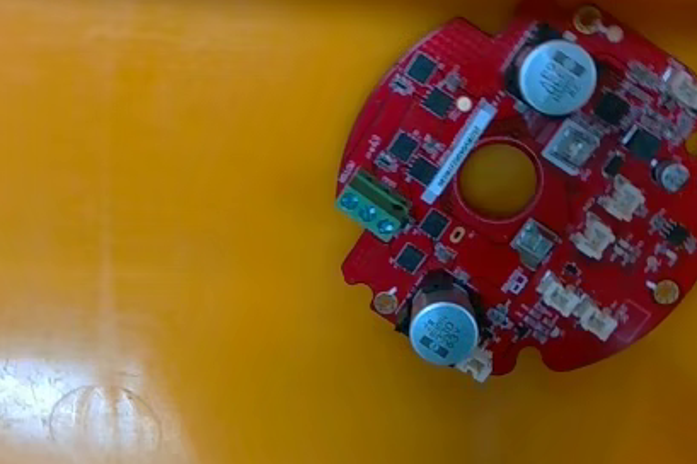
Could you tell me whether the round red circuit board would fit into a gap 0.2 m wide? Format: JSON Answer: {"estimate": true}
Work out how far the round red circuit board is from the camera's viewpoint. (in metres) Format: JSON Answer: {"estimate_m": 0.158}
